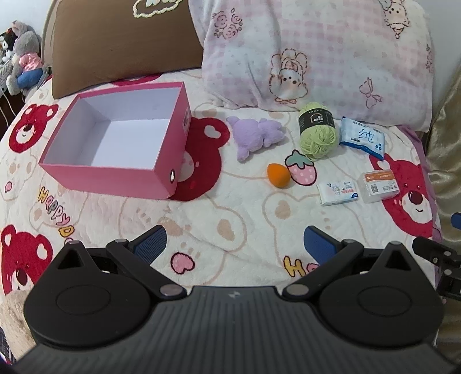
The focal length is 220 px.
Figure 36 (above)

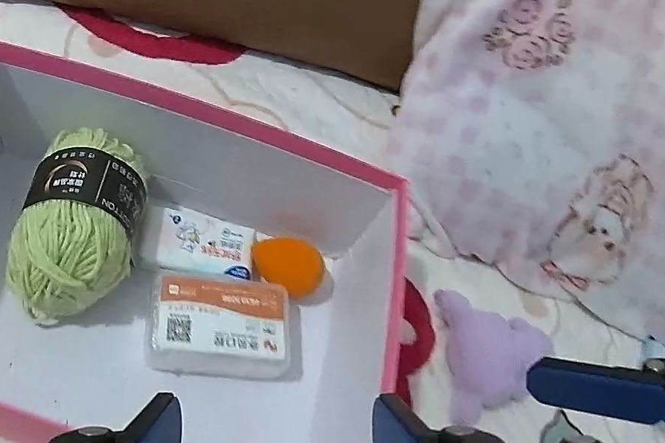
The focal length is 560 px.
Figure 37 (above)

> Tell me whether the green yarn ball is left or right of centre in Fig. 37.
left
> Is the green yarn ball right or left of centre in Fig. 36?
right
